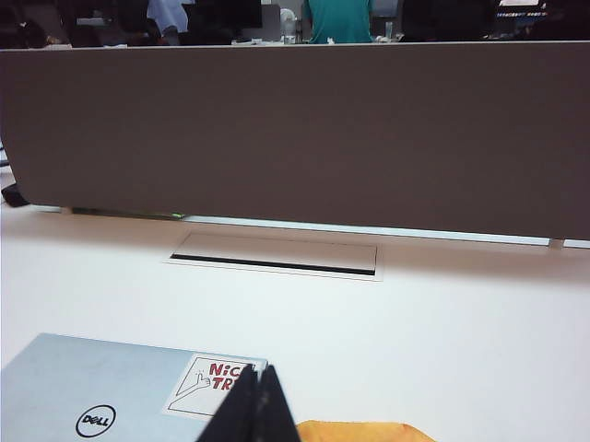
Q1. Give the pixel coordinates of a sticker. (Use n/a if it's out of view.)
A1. (x=206, y=383)

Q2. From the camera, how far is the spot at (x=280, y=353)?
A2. Approximately 55.5 centimeters.

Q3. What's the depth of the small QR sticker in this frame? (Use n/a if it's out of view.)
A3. n/a

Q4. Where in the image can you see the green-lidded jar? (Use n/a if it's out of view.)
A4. n/a

